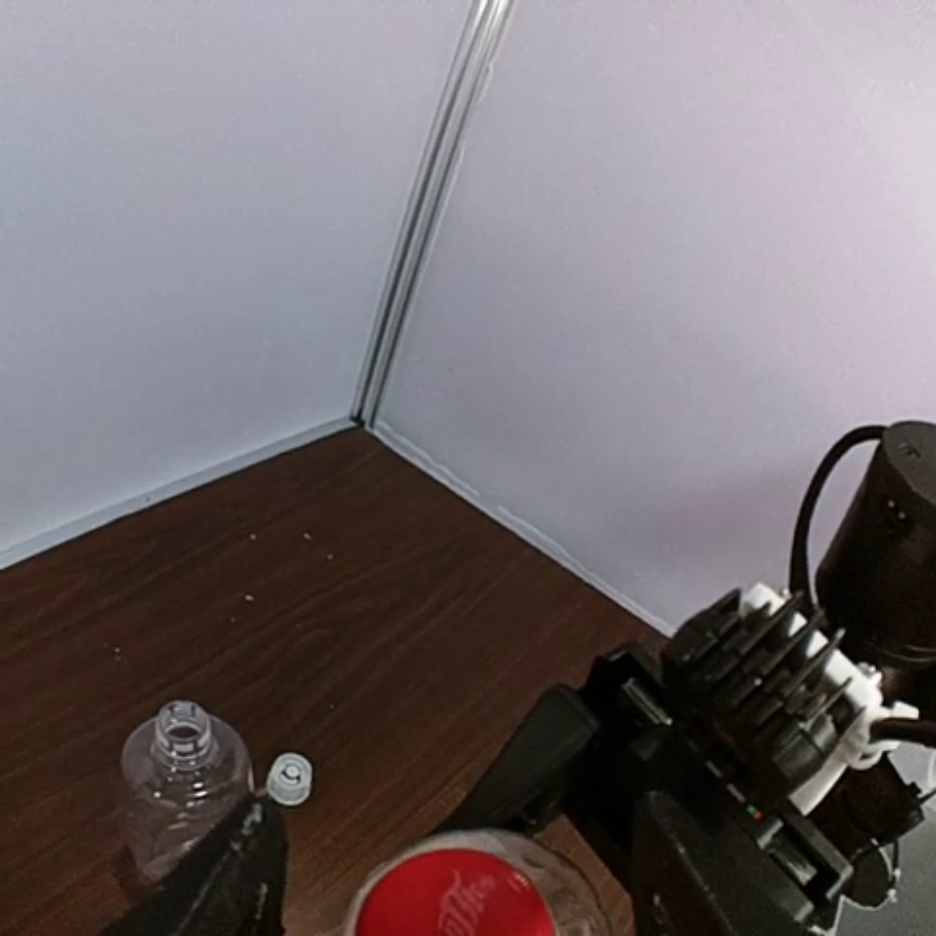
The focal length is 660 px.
(1) what's the x/y/z offset of the bottle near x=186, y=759 from the fingertips in centimetres? camera axes: x right, y down, z forward
Solution: (-13.3, 8.1, 19.5)
